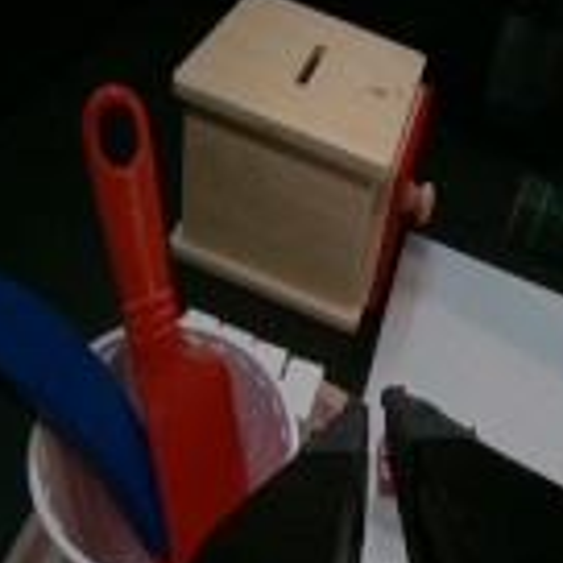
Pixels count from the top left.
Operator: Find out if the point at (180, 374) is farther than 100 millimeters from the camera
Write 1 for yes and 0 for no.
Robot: 1
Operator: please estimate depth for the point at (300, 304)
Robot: In camera coordinates, the point at (300, 304) has a depth of 51.0 centimeters.
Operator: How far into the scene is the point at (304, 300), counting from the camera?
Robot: In camera coordinates, the point at (304, 300) has a depth of 50.9 centimeters.
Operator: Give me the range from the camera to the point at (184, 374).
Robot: The distance between the lens and the point at (184, 374) is 29.4 centimeters.
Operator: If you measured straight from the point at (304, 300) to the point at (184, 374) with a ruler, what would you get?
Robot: Taking depth into account, the point at (304, 300) and the point at (184, 374) are 22.4 centimeters apart.
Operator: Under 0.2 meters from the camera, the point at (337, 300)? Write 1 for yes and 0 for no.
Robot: 0
